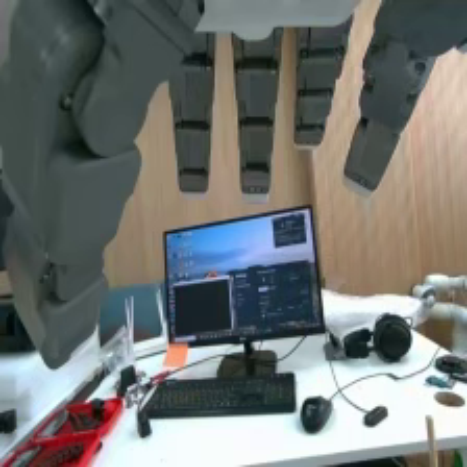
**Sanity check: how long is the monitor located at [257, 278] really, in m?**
It's 0.532 m long.

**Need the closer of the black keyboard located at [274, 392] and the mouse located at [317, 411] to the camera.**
Closer: the mouse

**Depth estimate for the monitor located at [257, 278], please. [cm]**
The depth is 98.0 cm.

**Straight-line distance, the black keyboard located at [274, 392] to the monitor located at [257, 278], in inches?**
~11.3 in

